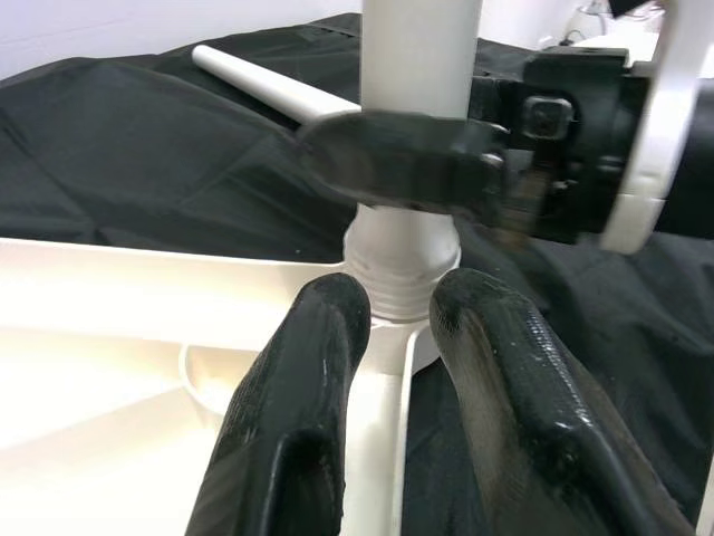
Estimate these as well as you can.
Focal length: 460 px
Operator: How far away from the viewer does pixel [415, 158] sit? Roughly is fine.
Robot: About 5 inches
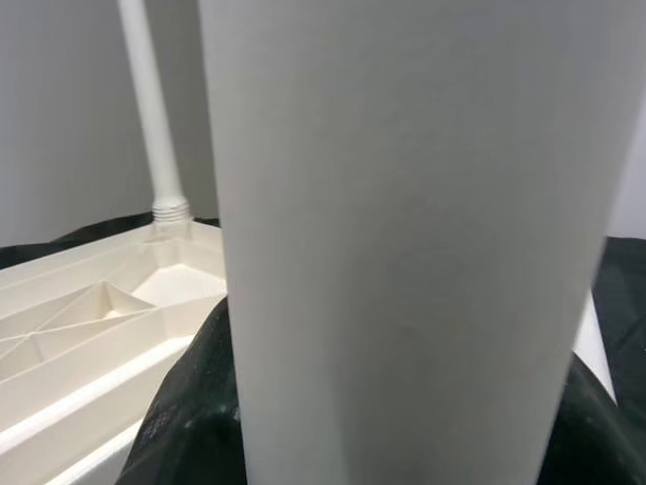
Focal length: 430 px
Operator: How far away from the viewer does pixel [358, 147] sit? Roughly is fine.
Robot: About 2 inches
